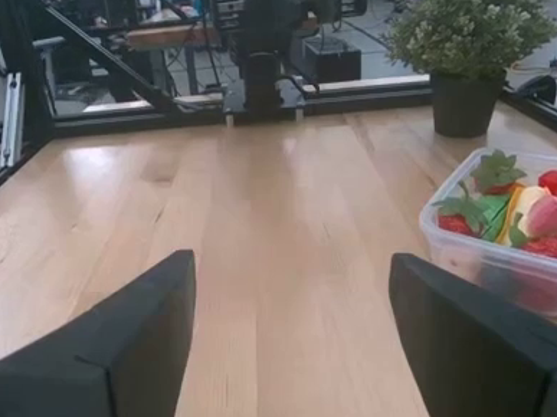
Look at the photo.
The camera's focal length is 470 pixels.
Depth reading at point x=526, y=288, in metres? Digits only.
0.315

Give me the depth of the produce at x=533, y=220. I need it in metres. Digits only.
0.354

what is distance of point x=141, y=399 to the camera
I need it in metres. Digits only.
0.068

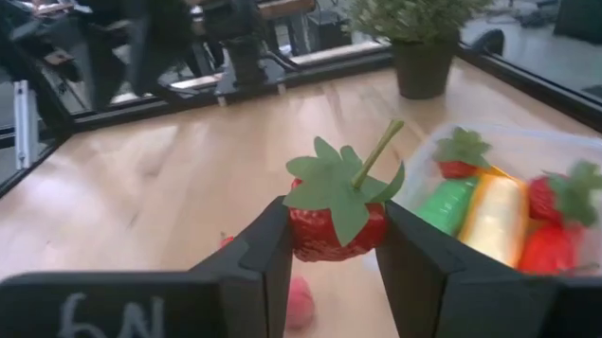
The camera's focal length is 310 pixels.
Depth reading at the toy strawberry at x=332, y=223, in metres? Digits only.
0.085

Give me the depth of the yellow banana at x=493, y=218. I need it in metres. Digits only.
0.206

what is distance of point x=492, y=46 to the camera
I need it in metres. Digits only.
0.508

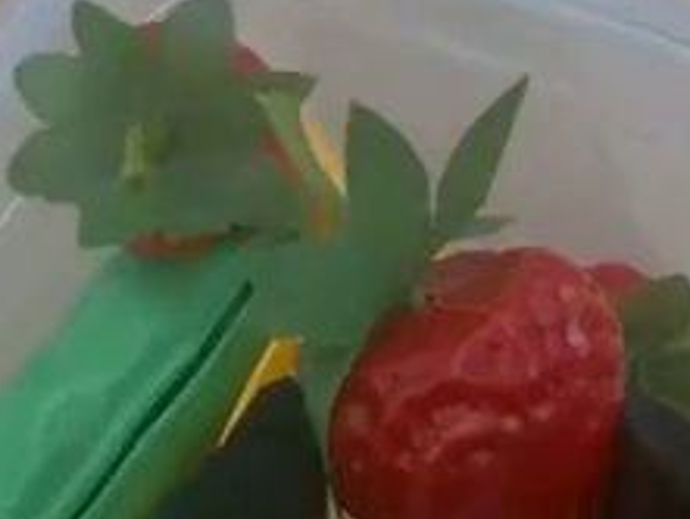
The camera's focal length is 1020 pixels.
Depth reading at the strawberry at x=482, y=451, in metres? Digits only.
0.087

Give me the depth of point x=576, y=411. I need it in metres. Digits only.
0.089

what is distance of point x=579, y=173 to the camera
I need it in metres. Digits only.
0.175

